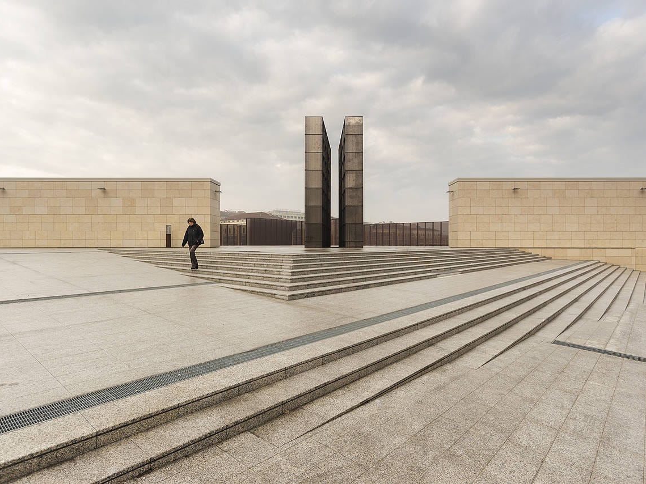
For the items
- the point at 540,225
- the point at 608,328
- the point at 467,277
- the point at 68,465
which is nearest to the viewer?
the point at 68,465

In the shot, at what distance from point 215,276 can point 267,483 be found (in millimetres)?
8321

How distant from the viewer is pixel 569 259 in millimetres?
20923

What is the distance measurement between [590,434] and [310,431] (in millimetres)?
2564

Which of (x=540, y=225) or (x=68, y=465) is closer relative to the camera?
(x=68, y=465)

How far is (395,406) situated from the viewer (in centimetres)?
340

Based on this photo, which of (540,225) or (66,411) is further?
(540,225)

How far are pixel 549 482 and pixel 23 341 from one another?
586 cm

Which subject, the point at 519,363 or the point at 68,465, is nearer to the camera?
the point at 68,465

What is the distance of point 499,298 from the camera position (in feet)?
25.4

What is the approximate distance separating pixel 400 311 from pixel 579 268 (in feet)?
43.7

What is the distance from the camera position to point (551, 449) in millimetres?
2744

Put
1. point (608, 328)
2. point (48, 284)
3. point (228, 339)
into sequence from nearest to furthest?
point (228, 339), point (608, 328), point (48, 284)

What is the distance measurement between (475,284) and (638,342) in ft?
13.6

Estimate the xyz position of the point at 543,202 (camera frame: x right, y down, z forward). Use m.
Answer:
(14.66, -2.66, 21.78)

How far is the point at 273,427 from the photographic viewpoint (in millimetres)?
2956

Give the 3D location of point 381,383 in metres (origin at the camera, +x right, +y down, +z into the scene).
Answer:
(0.67, 1.61, 3.77)

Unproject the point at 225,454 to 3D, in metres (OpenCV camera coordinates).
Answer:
(-0.74, 1.62, 2.58)

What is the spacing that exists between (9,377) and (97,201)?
20192 mm

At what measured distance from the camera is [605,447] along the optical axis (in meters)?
2.80

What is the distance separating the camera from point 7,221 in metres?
20.1

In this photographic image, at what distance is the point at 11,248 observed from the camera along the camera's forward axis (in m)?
19.5

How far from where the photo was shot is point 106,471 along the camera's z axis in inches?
87.8
